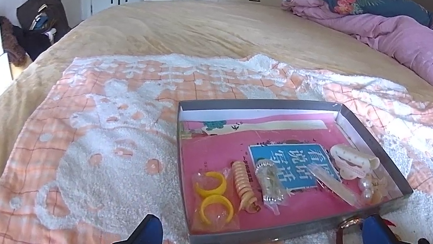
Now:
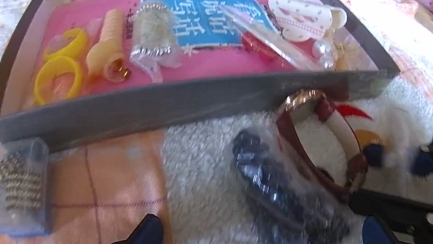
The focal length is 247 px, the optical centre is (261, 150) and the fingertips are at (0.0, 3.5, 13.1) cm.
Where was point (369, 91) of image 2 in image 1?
[394, 206]
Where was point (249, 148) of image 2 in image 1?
out of view
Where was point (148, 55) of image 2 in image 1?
[273, 202]
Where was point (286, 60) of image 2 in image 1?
[344, 200]
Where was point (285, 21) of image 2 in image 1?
[341, 164]
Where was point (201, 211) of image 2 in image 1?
out of view
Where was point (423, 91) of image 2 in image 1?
out of view
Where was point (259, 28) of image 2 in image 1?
[327, 177]
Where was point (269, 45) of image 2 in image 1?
[334, 192]
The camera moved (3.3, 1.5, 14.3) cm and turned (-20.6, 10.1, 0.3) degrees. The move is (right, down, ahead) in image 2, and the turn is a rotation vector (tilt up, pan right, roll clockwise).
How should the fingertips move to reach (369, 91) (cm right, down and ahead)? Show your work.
Match in image 1: (394, 206)
Lens distortion: too large to triangulate
Depth ≈ 19.8 cm
Right of the camera ≈ 9.6 cm
Down from the camera ≈ -5.2 cm
Offset = (right, down, depth) - fingertips = (9.6, -5.2, 19.8) - (0.0, 3.5, 13.1) = (9.6, -8.7, 6.7) cm
Between the fingers? no
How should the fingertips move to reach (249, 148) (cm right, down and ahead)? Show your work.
Match in image 1: out of view, so can't triangulate
Depth ≈ 11.2 cm
Right of the camera = (x - centre x) × depth / focal length = (249 - 261) × 11.2 / 247 = -0.5 cm
Down from the camera = (y - centre y) × depth / focal length = (148 - 150) × 11.2 / 247 = -0.1 cm
Offset = (right, down, depth) - fingertips = (-0.5, -0.1, 11.2) - (0.0, 3.5, 13.1) = (-0.5, -3.6, -1.9) cm
Between the fingers? no
